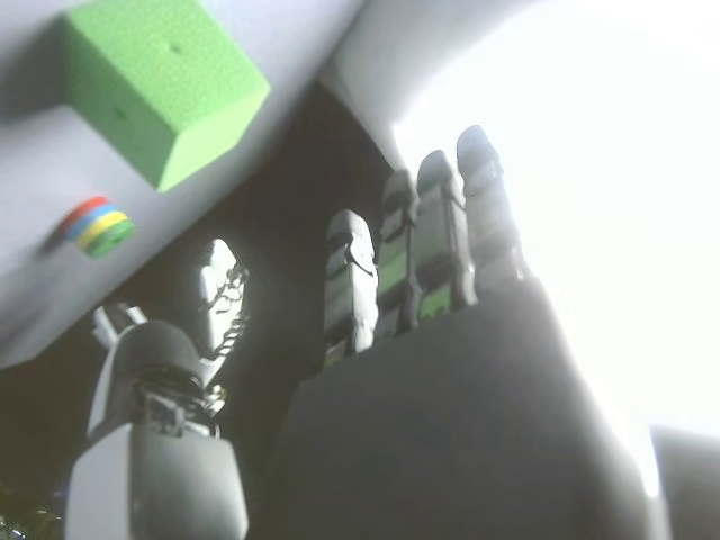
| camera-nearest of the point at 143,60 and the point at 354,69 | The point at 143,60 |
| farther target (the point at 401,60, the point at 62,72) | The point at 401,60 |
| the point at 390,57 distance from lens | 15.9 inches |
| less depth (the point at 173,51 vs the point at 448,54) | The point at 173,51 |
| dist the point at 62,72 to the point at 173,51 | 2.2 inches |
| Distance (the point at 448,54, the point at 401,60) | 2.2 inches |
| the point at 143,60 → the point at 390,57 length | 12.1 inches |
